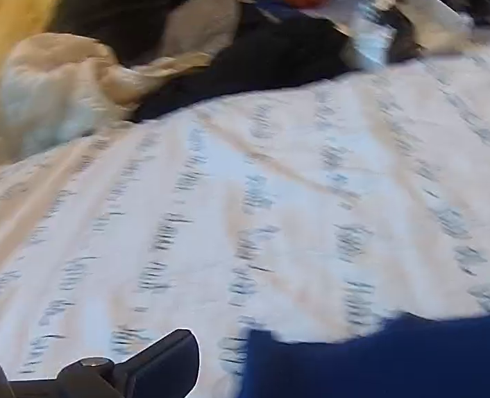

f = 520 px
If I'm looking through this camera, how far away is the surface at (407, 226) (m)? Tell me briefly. About 0.309 m from the camera.
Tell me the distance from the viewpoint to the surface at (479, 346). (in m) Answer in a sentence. The depth is 0.200 m.
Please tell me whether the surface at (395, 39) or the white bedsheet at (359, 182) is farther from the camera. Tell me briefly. The surface at (395, 39), I'd say.
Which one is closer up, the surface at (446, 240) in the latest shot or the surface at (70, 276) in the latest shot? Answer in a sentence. The surface at (446, 240) in the latest shot is closer to the camera.
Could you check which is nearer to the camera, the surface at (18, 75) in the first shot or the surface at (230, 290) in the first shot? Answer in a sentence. The nearer one is the surface at (230, 290) in the first shot.
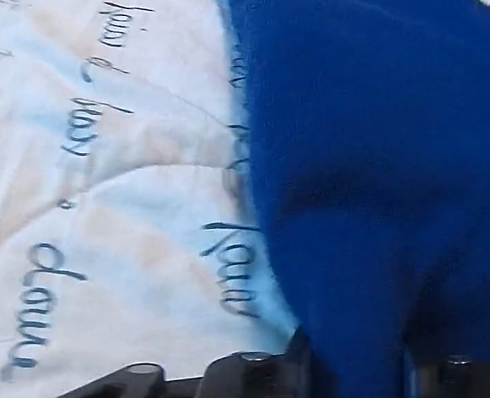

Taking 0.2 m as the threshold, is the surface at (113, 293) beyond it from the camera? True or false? false
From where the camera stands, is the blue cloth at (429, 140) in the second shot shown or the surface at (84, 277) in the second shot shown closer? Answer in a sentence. It looks like the surface at (84, 277) in the second shot shown is nearer.
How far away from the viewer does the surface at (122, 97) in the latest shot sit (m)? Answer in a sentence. That's 0.211 m.
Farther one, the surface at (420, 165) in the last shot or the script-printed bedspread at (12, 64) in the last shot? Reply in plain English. The script-printed bedspread at (12, 64) in the last shot, I'd say.
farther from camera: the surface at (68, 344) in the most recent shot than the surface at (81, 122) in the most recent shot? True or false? false
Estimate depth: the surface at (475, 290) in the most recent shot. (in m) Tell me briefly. Close to 0.158 m.
